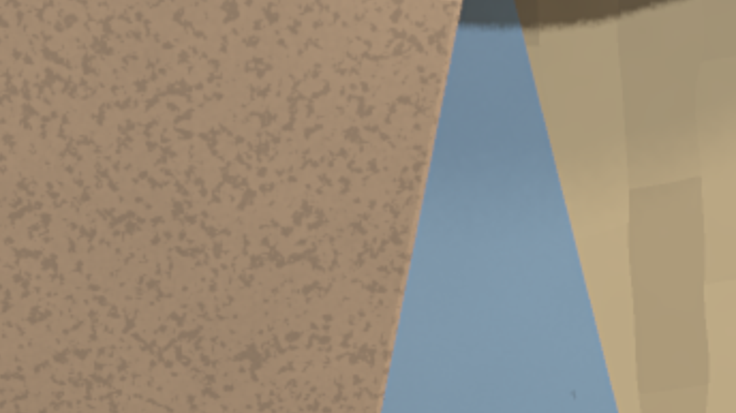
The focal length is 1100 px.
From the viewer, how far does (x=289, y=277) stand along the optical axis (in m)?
0.138

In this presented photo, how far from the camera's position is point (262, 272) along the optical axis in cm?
13.8

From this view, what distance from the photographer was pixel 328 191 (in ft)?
0.441

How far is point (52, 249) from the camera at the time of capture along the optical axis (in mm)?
135

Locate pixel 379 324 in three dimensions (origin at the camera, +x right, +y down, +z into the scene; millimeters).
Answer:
(1, 15, 141)

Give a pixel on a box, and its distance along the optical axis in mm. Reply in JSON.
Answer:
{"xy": [114, 247], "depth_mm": 135}

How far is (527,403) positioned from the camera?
0.568 feet

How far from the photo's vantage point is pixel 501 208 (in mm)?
162

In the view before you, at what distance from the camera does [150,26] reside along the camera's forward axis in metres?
0.126

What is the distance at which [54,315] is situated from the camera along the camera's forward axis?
138 mm
